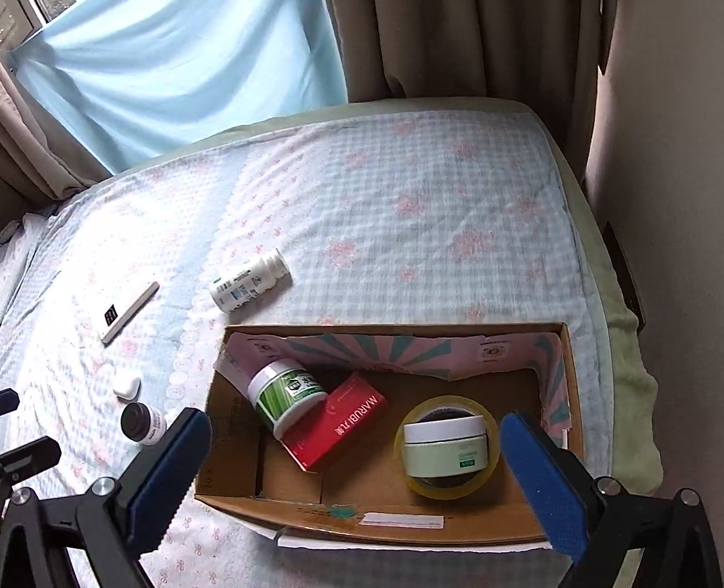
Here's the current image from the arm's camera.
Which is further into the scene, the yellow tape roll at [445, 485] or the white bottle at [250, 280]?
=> the white bottle
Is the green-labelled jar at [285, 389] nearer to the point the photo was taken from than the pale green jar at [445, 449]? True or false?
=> false
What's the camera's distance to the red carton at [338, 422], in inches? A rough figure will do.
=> 12 in
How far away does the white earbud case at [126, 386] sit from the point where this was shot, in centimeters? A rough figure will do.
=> 41 cm
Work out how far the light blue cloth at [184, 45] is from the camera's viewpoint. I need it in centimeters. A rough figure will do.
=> 71 cm
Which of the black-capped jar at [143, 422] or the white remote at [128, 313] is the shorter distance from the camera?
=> the black-capped jar
